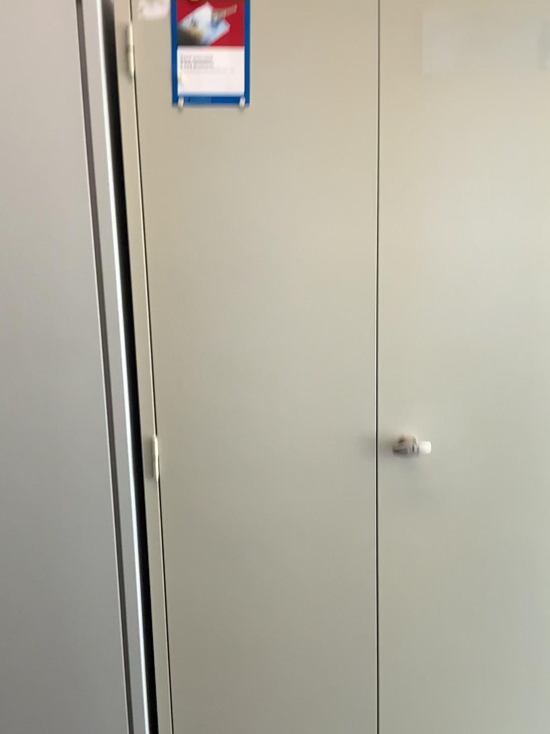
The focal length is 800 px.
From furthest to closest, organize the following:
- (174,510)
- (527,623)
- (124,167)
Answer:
(527,623) > (174,510) > (124,167)

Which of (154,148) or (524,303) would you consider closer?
(154,148)

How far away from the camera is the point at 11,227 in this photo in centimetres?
154

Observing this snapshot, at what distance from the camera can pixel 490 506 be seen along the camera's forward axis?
1766mm

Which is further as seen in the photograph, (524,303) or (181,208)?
(524,303)

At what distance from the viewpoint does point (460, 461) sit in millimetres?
1742

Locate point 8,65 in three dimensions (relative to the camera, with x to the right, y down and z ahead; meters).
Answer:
(-0.49, -0.56, 1.50)

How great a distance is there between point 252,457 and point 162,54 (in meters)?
0.81

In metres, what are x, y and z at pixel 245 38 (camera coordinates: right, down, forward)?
(-0.06, -0.62, 1.55)

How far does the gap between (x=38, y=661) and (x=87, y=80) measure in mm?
1192

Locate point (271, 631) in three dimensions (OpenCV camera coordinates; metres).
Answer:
(-0.01, 0.59, 1.76)

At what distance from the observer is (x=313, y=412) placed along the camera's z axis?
1690mm

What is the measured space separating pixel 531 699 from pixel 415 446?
2.27 ft

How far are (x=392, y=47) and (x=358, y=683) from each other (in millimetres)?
1354

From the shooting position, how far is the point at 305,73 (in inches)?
62.1

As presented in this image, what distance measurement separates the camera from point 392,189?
1.63 meters

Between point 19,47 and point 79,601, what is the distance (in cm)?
110

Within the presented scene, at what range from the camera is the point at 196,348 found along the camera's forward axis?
1642 millimetres

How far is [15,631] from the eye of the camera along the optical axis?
168cm

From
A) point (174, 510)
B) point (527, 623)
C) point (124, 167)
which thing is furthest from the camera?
point (527, 623)

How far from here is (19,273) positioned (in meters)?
1.56

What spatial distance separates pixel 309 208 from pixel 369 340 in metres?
0.30
